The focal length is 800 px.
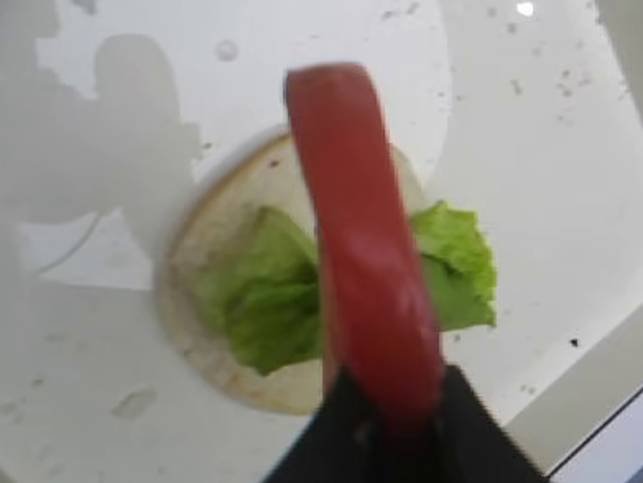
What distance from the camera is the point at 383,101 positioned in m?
0.25

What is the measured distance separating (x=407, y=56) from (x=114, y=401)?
136 mm

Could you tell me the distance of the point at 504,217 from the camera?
0.907ft

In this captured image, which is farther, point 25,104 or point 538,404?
point 538,404

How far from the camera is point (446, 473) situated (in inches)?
3.35

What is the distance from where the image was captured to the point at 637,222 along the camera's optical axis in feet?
0.98

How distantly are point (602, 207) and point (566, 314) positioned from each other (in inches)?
1.67

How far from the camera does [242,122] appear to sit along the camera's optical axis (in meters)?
0.24

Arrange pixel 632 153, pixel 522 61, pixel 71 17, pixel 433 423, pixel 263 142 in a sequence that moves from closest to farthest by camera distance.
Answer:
1. pixel 433 423
2. pixel 71 17
3. pixel 263 142
4. pixel 522 61
5. pixel 632 153

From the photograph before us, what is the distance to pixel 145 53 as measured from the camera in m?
0.22

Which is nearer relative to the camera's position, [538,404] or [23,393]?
[23,393]

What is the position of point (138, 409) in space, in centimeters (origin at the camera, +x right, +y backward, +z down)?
(-5.4, -24.7, 5.0)

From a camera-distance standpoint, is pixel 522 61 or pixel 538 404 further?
pixel 538 404

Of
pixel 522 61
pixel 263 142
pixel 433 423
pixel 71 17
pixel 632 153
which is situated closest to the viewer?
pixel 433 423

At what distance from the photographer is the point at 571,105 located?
275mm

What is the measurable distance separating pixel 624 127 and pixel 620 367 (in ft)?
0.29

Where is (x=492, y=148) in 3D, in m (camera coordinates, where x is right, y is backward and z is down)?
(0.058, -0.268, -0.031)

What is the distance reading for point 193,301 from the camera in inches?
9.19

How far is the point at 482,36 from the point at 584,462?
0.592 ft

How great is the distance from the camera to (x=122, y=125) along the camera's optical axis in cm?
22.5

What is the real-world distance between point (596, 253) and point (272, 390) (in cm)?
13.4

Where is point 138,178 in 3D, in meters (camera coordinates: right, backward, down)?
(-0.050, -0.230, -0.018)

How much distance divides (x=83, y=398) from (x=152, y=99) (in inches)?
3.46
